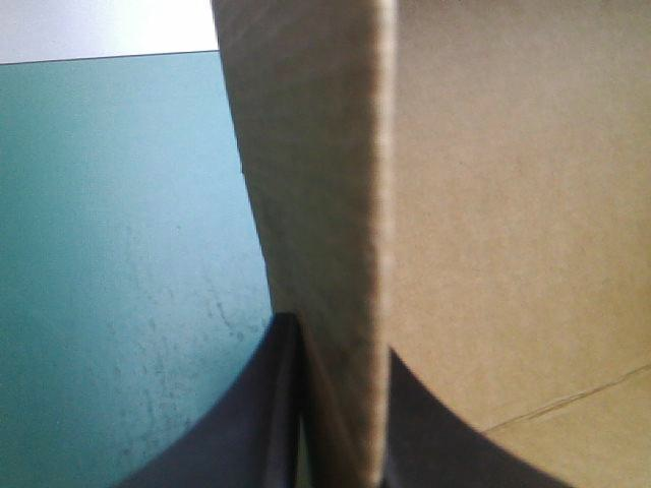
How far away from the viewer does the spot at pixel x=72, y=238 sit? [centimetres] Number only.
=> 35.3
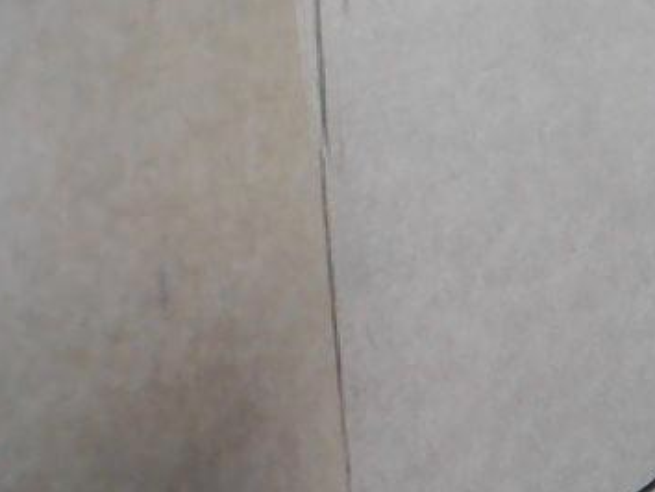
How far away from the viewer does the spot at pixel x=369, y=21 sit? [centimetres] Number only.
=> 16.6
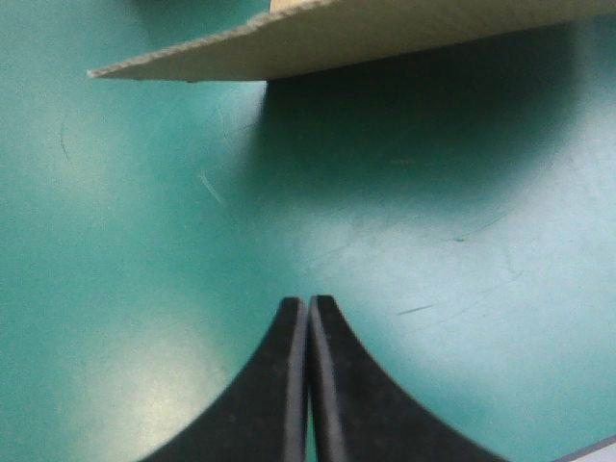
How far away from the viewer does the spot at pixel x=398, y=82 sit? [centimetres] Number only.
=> 19.0
